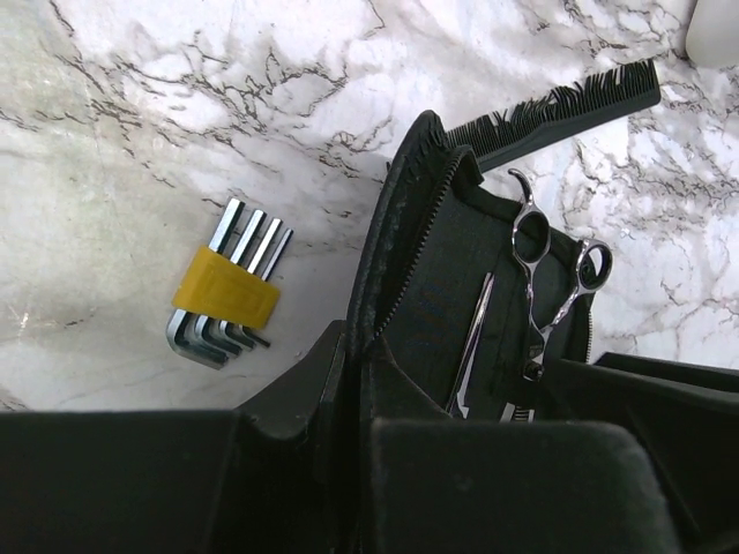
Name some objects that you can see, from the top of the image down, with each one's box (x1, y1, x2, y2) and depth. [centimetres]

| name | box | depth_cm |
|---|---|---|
| black comb | [447, 60, 660, 172] | 20.6 |
| silver scissors | [501, 169, 613, 421] | 23.6 |
| hex key set | [166, 199, 293, 368] | 16.7 |
| silver scissors | [446, 272, 494, 419] | 21.2 |

